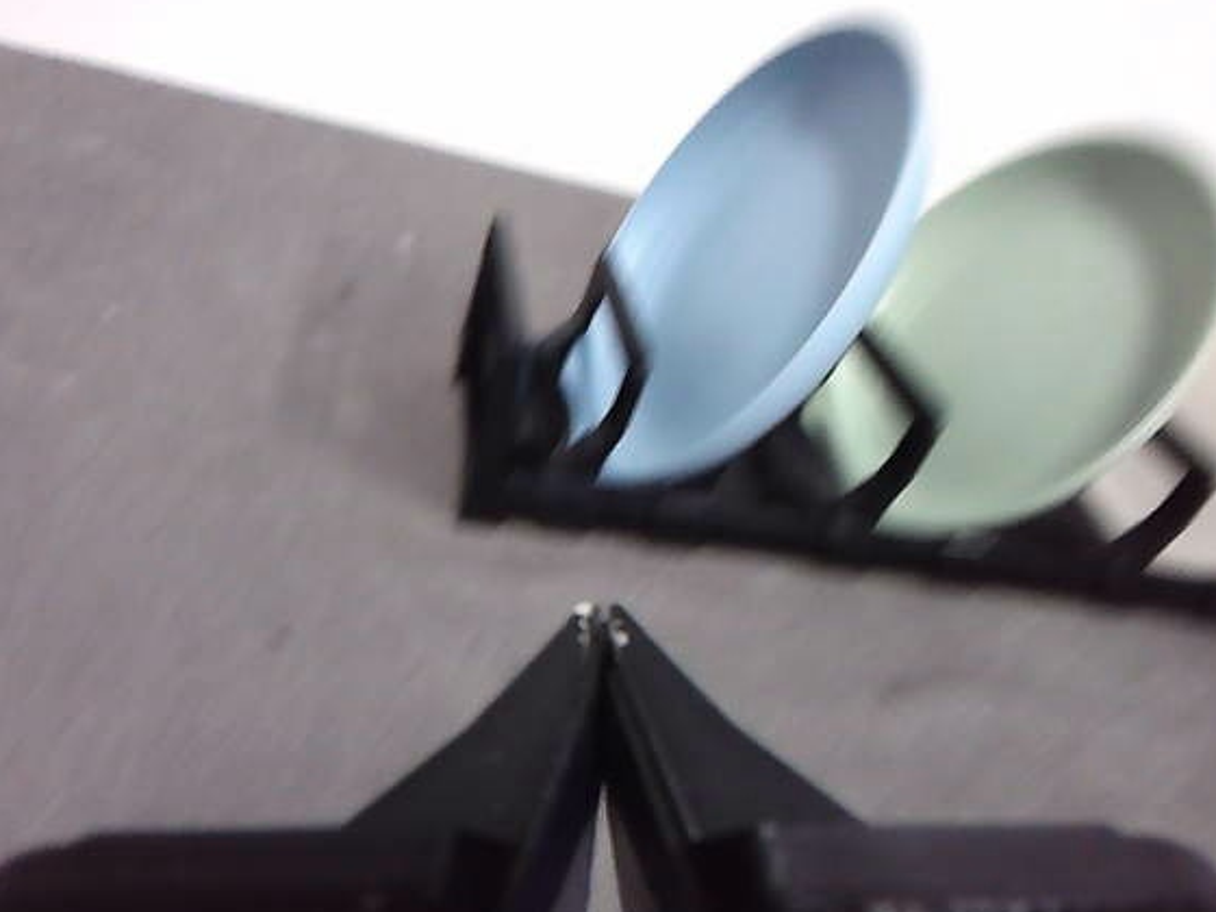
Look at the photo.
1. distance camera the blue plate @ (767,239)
approx. 42.6 cm
